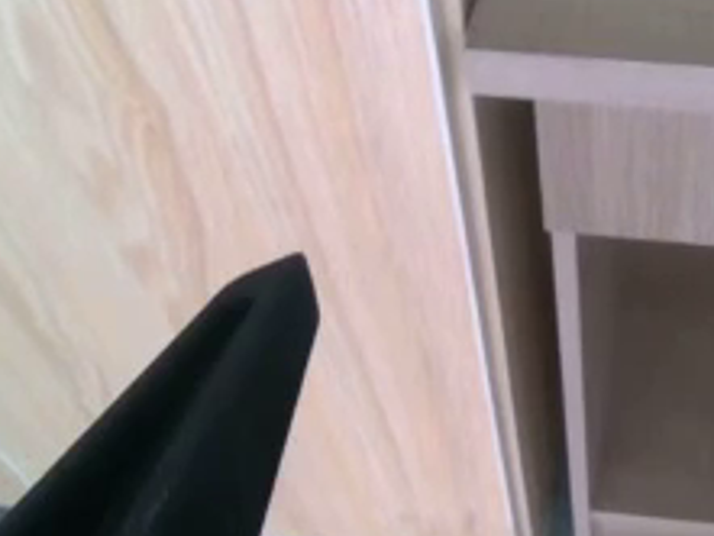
Comparing how far the spot at pixel 431,485 and the spot at pixel 192,46 are from the camera, the nearer is the spot at pixel 192,46.
Measured in 3D, the distance from the spot at pixel 344,421 to the spot at pixel 431,485 is eleven centimetres.
Of the spot at pixel 344,421 and the spot at pixel 143,134, the one in front from the camera's view is the spot at pixel 143,134.
The spot at pixel 399,534 sits ninety-five centimetres from the camera.
Relative to the camera, the spot at pixel 30,360 sits at a depth of eighty-four centimetres.
